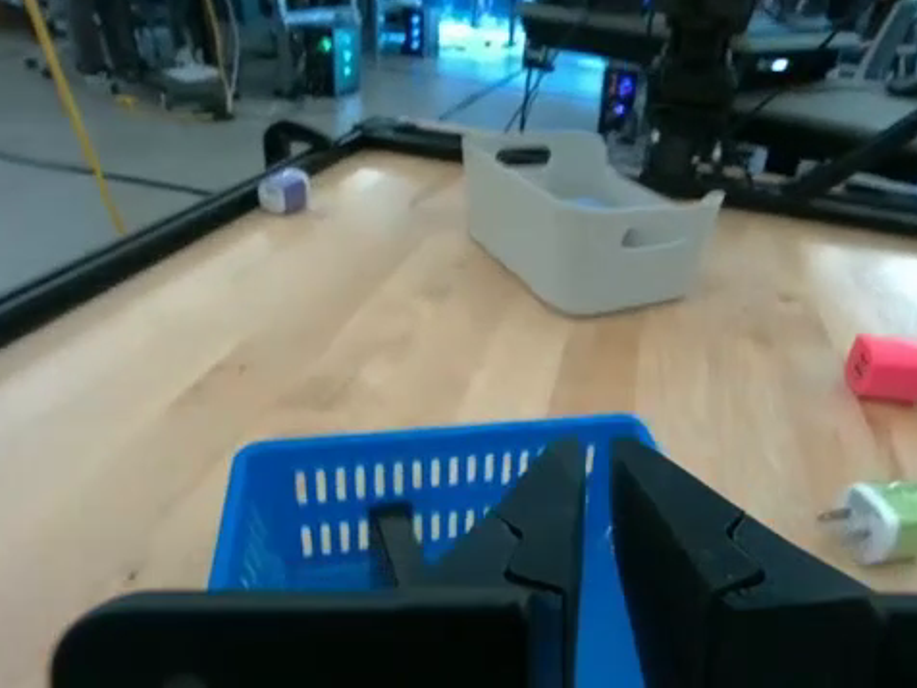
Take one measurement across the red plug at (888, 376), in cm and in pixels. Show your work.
Physical span: about 3.9 cm
Opposite edges: (886, 399), (894, 338)
Span in the image = sqrt((894 - 886)^2 + (399 - 338)^2) = 62 px
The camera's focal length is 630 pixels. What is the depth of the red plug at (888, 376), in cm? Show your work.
Depth = focal length * physical span / span in the image = 630 * 3.9 / 62 = 39.6 cm
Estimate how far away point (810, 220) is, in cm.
70.0
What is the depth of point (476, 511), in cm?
25.8
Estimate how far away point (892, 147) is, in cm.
66.9
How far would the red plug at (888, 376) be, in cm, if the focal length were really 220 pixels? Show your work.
Depth = focal length * physical span / span in the image = 220 * 3.9 / 62 = 13.8 cm
